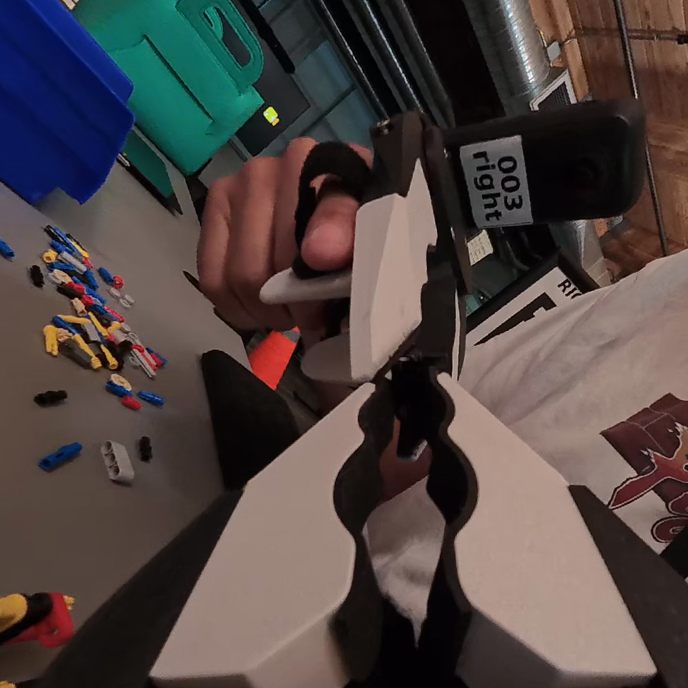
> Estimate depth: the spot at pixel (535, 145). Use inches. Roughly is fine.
9 inches or so.
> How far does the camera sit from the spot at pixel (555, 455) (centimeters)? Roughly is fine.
Estimated at 28 centimeters.
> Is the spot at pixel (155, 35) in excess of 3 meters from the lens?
No
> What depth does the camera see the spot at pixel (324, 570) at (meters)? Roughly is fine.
About 0.07 meters from the camera.
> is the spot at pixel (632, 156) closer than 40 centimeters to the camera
Yes
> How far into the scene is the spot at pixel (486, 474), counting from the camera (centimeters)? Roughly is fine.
I'd say 9 centimeters.
